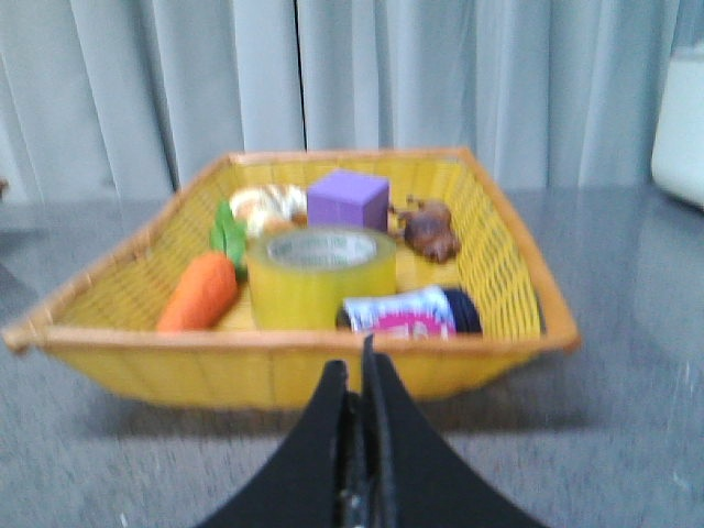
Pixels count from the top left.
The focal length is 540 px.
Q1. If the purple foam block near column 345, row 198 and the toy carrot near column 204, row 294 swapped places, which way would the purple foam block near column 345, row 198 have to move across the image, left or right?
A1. left

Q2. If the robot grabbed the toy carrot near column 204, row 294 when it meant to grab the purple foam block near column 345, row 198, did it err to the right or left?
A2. left

